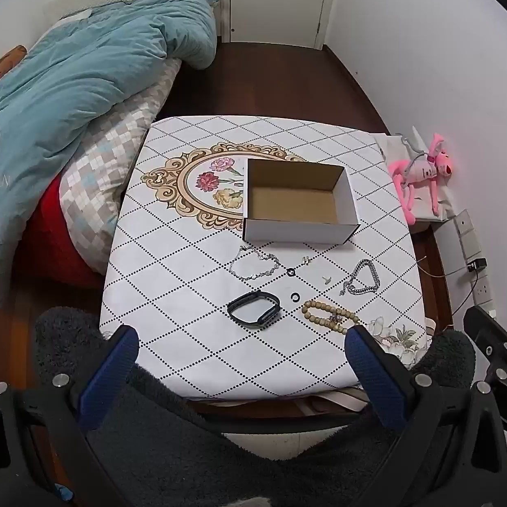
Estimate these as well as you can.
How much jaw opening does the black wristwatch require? 75 millimetres
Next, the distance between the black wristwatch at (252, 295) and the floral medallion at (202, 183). 235 millimetres
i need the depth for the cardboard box 447 millimetres
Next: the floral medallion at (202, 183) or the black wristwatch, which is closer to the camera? The black wristwatch
